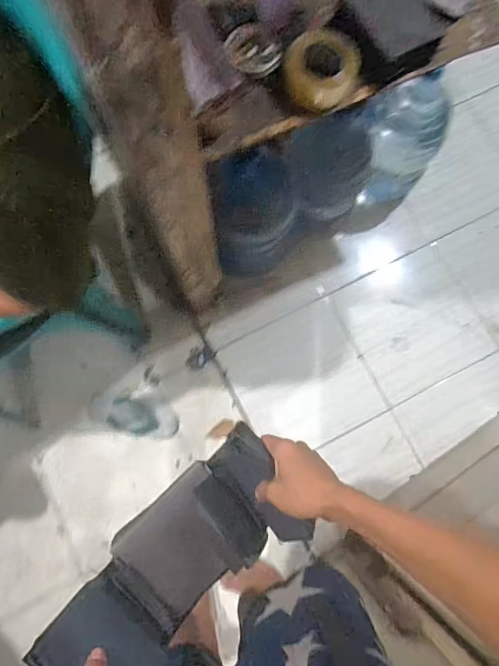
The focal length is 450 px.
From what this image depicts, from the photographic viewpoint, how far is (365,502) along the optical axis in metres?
0.440

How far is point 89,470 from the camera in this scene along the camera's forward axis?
132.0 centimetres

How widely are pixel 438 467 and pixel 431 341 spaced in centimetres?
37.1

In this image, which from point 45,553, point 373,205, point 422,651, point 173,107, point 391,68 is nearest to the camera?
point 173,107

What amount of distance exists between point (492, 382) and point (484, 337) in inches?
5.50

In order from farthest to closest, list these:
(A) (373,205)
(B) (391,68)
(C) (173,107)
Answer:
(A) (373,205)
(B) (391,68)
(C) (173,107)

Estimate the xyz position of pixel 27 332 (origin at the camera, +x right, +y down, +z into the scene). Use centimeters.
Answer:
(-50.4, -0.2, 101.1)

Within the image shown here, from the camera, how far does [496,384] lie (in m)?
1.364

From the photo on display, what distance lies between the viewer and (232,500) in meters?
0.608

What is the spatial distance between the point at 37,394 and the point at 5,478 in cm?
25.4

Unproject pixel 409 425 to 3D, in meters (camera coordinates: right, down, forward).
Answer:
(0.477, 0.276, 1.333)

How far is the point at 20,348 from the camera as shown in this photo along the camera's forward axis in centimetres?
130.4

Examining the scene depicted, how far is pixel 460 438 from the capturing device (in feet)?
4.351

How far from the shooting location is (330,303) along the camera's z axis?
1.437 m

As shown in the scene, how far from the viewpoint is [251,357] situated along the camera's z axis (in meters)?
1.362

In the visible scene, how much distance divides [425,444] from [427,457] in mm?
38

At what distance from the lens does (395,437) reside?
1327mm

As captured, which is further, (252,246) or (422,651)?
(252,246)

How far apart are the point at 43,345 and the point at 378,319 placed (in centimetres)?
104.6

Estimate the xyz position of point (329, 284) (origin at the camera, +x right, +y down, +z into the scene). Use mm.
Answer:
(263, -160, 1475)

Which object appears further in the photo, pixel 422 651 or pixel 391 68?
pixel 391 68

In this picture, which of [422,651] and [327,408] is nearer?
[422,651]

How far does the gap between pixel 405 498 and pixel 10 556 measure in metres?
1.125
